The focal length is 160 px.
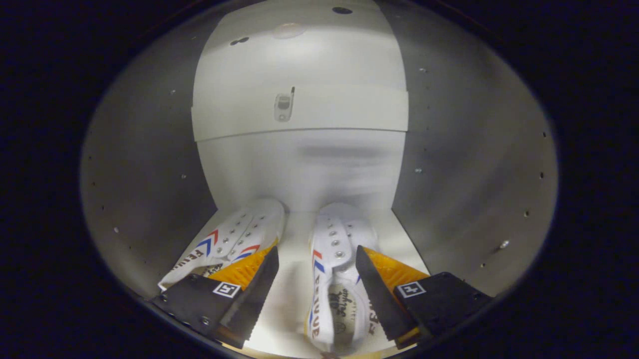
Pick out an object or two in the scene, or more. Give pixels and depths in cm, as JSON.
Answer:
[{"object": "cabinet shelf", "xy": [294, 279], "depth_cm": 15.7}]

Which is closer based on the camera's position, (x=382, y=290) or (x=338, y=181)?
(x=382, y=290)

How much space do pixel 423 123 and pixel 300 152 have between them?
0.178 metres

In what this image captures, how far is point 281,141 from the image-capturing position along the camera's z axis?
226 mm

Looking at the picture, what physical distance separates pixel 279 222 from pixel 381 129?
0.703 ft

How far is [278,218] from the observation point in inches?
8.95

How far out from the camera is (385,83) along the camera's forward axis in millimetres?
182

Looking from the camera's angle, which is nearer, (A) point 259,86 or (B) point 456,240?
(B) point 456,240

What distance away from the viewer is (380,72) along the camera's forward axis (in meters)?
0.173

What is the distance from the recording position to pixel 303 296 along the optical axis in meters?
0.134

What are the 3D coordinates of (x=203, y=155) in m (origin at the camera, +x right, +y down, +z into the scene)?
(-0.212, -0.062, 0.227)

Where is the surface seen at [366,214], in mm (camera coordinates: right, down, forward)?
(73, 56, 273)

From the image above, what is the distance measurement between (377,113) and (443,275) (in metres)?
0.231

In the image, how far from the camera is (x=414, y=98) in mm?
172

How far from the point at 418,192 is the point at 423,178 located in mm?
26

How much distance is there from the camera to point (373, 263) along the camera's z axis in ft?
0.351

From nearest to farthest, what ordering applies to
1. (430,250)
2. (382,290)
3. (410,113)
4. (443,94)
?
1. (382,290)
2. (443,94)
3. (430,250)
4. (410,113)

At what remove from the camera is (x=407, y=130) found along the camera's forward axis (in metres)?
0.212
